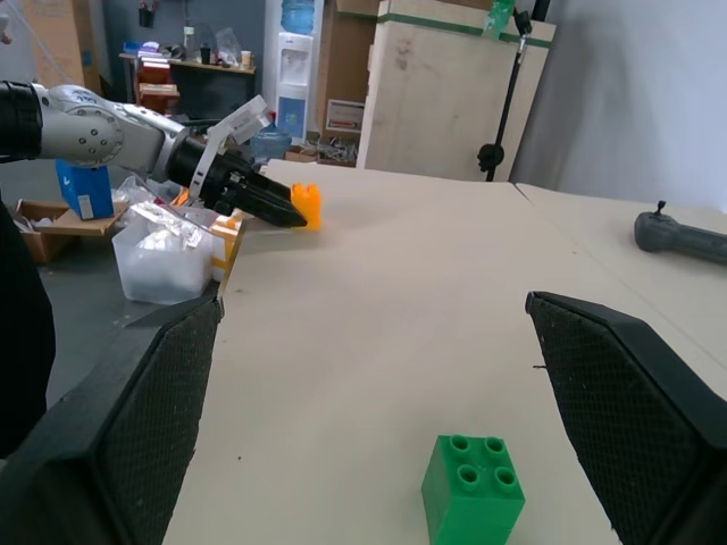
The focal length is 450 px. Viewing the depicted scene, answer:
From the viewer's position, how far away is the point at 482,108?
1110 millimetres

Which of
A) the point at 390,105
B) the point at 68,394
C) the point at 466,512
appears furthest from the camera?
the point at 390,105

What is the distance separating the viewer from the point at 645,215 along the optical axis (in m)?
0.580

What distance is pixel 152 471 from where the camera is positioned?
66mm

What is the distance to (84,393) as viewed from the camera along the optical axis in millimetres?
61

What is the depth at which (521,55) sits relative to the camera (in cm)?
105.8

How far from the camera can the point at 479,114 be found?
1118 millimetres

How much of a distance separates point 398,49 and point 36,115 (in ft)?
2.833

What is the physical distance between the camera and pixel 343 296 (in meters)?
0.369

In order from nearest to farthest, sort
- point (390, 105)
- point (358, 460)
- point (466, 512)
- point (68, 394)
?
point (68, 394) → point (466, 512) → point (358, 460) → point (390, 105)

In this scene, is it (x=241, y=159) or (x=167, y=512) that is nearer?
(x=167, y=512)

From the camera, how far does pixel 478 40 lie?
41.23 inches

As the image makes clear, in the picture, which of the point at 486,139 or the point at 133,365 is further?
the point at 486,139

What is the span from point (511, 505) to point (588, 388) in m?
0.130

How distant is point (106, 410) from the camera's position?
0.058 metres

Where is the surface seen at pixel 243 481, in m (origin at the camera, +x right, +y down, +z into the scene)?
(-0.054, 0.100, 0.210)

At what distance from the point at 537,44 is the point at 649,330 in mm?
1207

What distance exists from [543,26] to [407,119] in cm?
38.7

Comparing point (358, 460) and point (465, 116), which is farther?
point (465, 116)

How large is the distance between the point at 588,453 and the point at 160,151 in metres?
0.434

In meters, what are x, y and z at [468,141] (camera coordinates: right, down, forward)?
(0.284, -0.332, 1.146)

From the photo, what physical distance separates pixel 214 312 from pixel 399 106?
108.6cm

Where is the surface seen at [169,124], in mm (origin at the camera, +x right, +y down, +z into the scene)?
(-180, -140, 427)
